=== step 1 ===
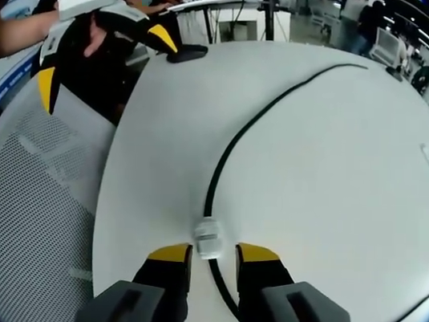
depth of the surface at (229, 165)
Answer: 0.171 m
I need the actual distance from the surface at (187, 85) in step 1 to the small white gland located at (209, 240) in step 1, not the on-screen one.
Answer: 0.250 m
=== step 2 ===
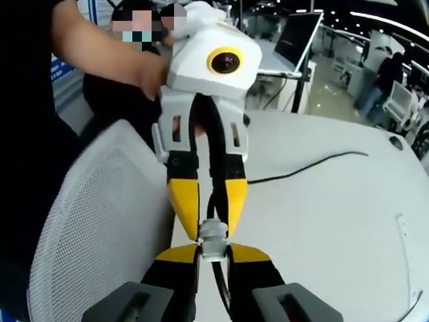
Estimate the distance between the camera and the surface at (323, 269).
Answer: 0.205 m
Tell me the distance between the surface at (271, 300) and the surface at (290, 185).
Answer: 0.329 m
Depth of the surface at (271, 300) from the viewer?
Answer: 0.044 m
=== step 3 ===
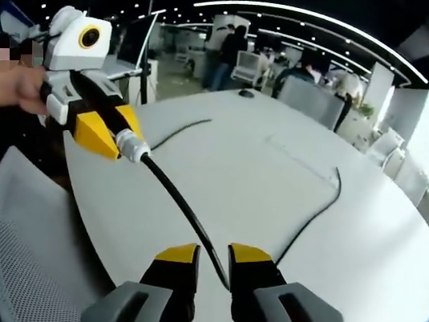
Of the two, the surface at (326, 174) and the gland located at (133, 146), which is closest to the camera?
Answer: The gland located at (133, 146)
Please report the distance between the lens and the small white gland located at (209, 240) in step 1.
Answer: 0.114 m
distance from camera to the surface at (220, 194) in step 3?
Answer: 0.349 m
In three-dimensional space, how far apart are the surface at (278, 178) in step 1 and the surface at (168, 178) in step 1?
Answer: 0.110 m
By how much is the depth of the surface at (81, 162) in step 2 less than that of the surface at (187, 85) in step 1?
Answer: 0.079 m
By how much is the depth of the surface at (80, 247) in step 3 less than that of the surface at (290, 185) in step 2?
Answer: 0.144 m
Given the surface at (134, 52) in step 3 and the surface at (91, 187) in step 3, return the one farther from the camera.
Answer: The surface at (134, 52) in step 3
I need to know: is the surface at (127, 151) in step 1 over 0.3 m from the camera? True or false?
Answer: False
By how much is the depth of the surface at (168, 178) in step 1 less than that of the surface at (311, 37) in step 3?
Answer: 3.033 m
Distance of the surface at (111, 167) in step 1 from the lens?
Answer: 0.186 m
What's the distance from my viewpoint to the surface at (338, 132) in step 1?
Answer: 0.181 m
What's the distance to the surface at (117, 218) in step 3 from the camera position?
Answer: 0.254 m
